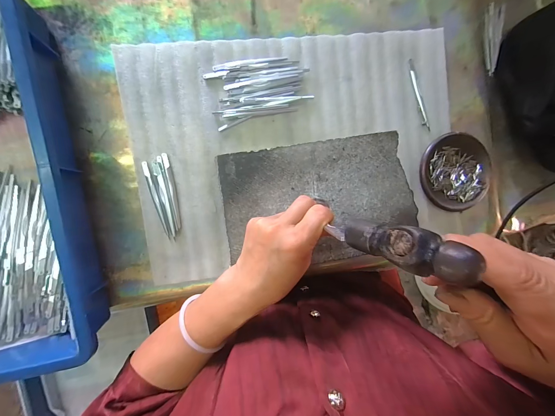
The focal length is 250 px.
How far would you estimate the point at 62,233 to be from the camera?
261 mm

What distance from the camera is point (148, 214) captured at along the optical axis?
1.109 ft

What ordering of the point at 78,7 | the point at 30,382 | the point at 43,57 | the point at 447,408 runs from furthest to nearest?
the point at 30,382
the point at 78,7
the point at 43,57
the point at 447,408

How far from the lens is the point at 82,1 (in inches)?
12.53

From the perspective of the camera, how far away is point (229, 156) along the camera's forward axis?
290 mm

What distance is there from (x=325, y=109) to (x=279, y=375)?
0.327 meters

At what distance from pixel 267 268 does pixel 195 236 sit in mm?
162

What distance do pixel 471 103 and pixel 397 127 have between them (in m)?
0.132

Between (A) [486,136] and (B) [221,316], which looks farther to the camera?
(A) [486,136]

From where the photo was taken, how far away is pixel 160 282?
1.122ft

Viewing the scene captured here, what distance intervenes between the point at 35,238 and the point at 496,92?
2.285ft

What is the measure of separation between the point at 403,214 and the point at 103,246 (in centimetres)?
40.0

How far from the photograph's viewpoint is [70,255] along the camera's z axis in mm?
265

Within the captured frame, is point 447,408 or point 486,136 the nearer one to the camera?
point 447,408

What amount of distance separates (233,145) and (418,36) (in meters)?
0.318

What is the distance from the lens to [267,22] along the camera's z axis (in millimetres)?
345

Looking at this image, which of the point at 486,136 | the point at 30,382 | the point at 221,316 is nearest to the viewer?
the point at 221,316

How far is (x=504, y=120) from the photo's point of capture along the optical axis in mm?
400

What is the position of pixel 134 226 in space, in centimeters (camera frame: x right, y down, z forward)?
(-19.6, 2.6, 33.8)

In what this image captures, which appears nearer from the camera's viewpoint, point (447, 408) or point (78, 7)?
point (447, 408)

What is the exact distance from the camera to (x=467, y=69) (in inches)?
14.81

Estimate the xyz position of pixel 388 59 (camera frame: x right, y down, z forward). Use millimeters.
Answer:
(163, -218, 362)

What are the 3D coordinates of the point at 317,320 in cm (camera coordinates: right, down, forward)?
(4.4, 12.4, 27.1)
